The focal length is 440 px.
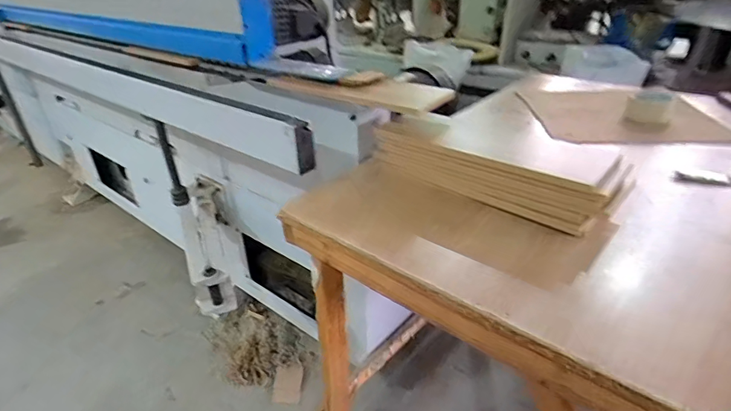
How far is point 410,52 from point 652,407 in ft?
7.304

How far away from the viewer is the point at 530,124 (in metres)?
1.061

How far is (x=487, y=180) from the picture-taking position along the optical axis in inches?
27.25

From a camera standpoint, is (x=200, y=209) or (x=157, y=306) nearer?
(x=200, y=209)

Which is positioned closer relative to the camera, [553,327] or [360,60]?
[553,327]

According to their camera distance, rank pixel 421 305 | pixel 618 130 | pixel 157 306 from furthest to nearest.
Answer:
pixel 157 306 → pixel 618 130 → pixel 421 305

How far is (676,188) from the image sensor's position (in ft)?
2.497

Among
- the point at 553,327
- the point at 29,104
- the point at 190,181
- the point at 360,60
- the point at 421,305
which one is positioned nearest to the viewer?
the point at 553,327

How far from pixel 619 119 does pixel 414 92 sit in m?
0.526

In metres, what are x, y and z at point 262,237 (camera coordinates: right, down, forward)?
(-0.302, 0.093, 1.276)

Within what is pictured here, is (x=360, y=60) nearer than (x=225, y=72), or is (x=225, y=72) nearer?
(x=225, y=72)

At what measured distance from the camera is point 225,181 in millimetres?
1264

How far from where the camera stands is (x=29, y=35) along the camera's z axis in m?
1.827

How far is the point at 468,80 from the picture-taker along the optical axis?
246.2cm

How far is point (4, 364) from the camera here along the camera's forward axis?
1439 millimetres

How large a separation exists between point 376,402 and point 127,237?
4.370 ft

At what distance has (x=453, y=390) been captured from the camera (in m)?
1.307

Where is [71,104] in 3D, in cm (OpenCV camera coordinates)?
(-128.7, -44.2, 187.9)

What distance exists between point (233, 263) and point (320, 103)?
30.22 inches

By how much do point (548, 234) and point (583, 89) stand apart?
81.7 centimetres

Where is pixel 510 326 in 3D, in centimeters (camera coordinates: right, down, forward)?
(15.9, 13.3, 49.3)

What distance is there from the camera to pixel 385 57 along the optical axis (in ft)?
9.061

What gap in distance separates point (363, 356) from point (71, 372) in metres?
0.879
